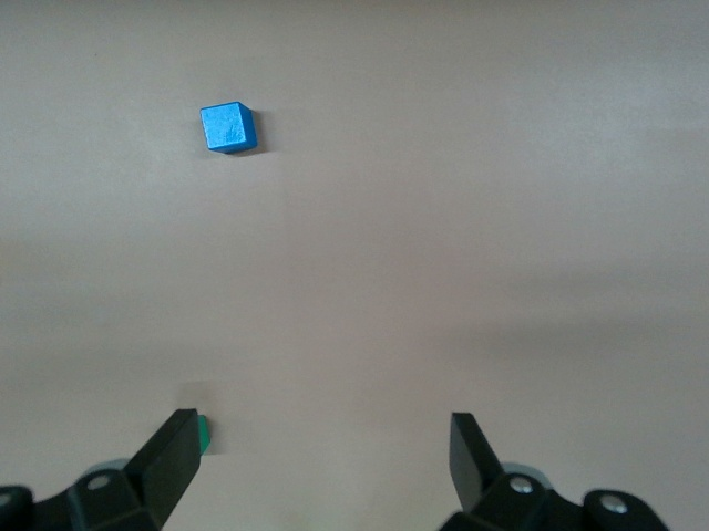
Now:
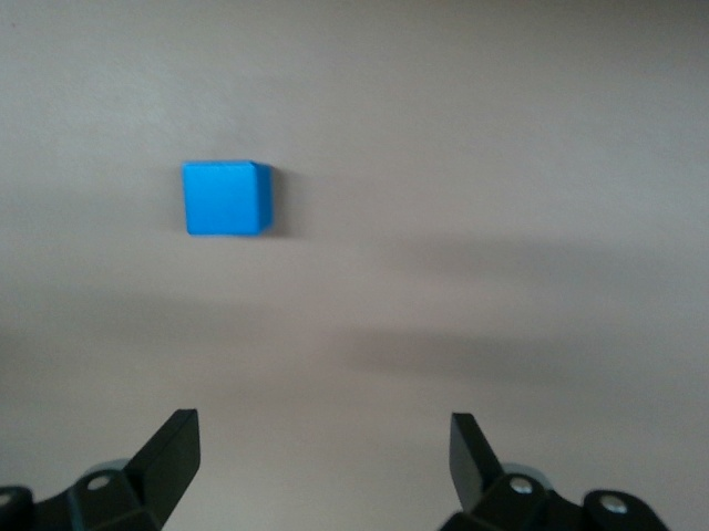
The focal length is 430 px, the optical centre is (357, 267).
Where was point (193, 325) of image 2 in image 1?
[220, 217]
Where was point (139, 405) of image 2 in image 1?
[194, 275]
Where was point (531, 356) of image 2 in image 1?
[430, 202]
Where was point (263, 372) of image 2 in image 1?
[266, 240]
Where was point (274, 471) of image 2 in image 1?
[284, 307]
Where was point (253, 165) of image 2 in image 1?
[239, 103]
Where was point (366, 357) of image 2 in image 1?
[327, 220]
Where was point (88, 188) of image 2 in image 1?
[148, 142]
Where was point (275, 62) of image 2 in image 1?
[243, 48]
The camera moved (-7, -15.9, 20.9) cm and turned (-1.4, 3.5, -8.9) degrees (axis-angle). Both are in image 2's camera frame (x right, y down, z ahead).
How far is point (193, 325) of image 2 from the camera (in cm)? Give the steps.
Match in image 1: (220, 217)
Lens distortion: small
Without the rotation = (220, 217) rotated by (1.4, -3.5, 8.9) degrees = (201, 182)
Shift in y = 182 - 325 = -143 px
Pixels from centre = 182 - 267 = -85 px
Depth = (focal length × move down - pixels from centre × move ahead) / shift = (430 × (-15.9) - (-85) × 20.9) / (-143) = (-6837 - (-1776.5)) / (-143) = -5060.5 / (-143) = 35.4 cm
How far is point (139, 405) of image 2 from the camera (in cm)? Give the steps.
Match in image 1: (194, 275)
Lens distortion: small
Without the rotation = (194, 275) rotated by (1.4, -3.5, 8.9) degrees = (165, 237)
Shift in y = 237 - 405 = -168 px
Pixels from centre = 237 - 267 = -30 px
Depth = (focal length × move down - pixels from centre × move ahead) / shift = (430 × (-15.9) - (-30) × 20.9) / (-168) = (-6837 - (-627)) / (-168) = -6210 / (-168) = 37.0 cm
